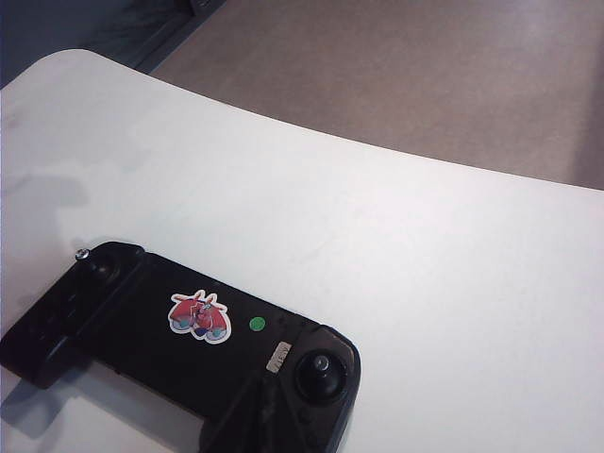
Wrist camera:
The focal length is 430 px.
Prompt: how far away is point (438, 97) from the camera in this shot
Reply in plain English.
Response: Measured from the camera, point (438, 97) is 148.9 cm away.

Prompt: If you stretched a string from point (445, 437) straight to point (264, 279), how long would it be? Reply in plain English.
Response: The direct distance between point (445, 437) and point (264, 279) works out to 15.8 cm.

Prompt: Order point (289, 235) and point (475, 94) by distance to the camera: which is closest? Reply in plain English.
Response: In the depth comparison of point (289, 235) and point (475, 94), the closer one is point (289, 235).

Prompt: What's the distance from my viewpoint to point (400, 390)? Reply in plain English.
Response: The estimated depth of point (400, 390) from the camera is 27.5 cm.

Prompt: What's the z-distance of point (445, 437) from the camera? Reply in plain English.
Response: Point (445, 437) sits 25.8 cm from the camera.

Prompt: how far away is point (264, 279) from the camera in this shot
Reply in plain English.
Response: Point (264, 279) has a depth from the camera of 32.5 cm.

